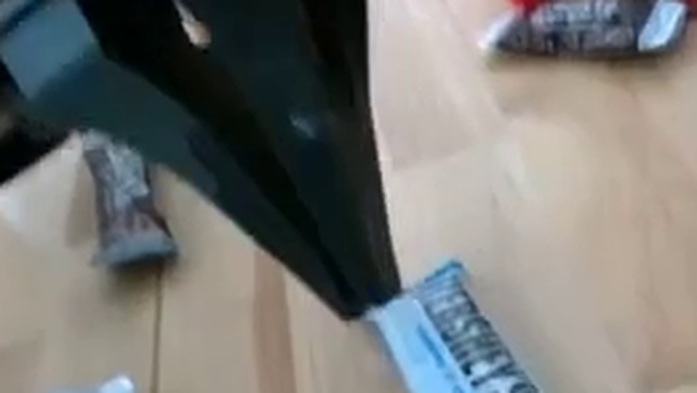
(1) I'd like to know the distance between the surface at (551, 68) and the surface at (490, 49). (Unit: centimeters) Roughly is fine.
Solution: About 3 centimeters.
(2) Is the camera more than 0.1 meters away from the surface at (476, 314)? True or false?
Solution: True
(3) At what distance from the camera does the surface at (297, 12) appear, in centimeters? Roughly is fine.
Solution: Estimated at 16 centimeters.
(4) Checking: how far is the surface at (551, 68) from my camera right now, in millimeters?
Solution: It's 330 millimeters away.
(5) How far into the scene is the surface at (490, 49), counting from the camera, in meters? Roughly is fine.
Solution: It's about 0.35 meters away.
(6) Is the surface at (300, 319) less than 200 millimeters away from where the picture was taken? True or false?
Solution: False
